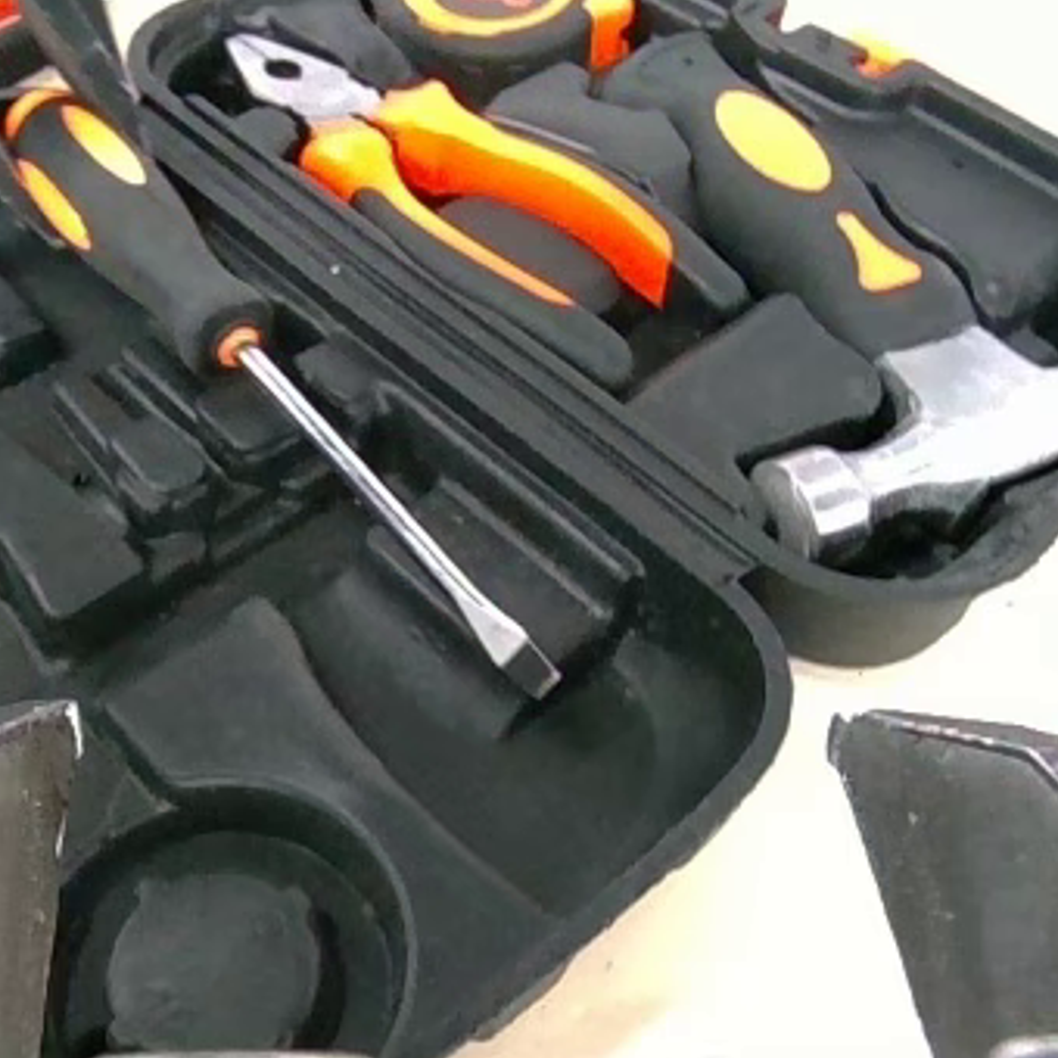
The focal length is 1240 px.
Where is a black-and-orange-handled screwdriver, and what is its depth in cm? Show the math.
Location: (477, 26)
Opposite edges: (390, 34), (627, 34)
Apparent span = 627 - 390 = 237 px
Real span ≈ 5.9 cm
Distance = focal length × real span / apparent span = 1240 × 5.9 / 237 = 30.9 cm
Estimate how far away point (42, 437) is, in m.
0.240
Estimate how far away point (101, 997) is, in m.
0.176
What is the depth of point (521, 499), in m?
0.216
